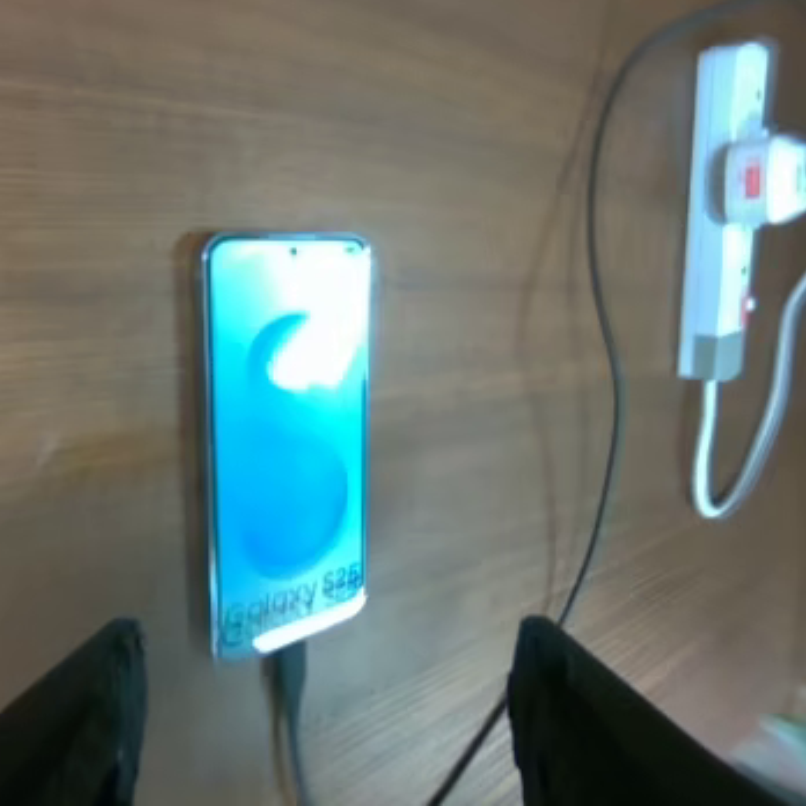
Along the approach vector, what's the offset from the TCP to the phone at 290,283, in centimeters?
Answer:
17.1
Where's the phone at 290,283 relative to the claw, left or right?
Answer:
left
